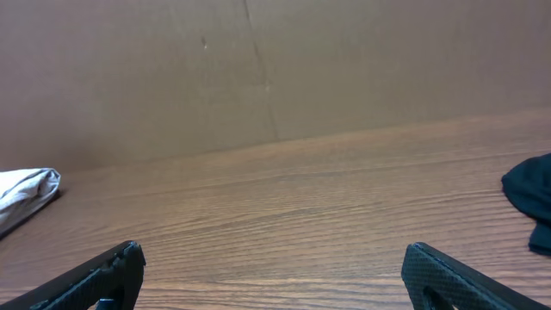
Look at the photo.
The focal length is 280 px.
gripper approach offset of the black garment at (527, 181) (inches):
9
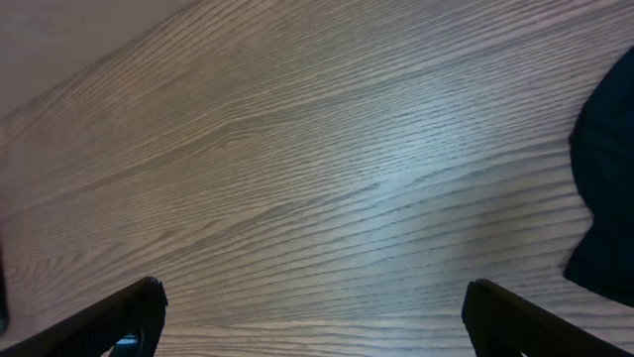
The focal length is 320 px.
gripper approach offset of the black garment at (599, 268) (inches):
4
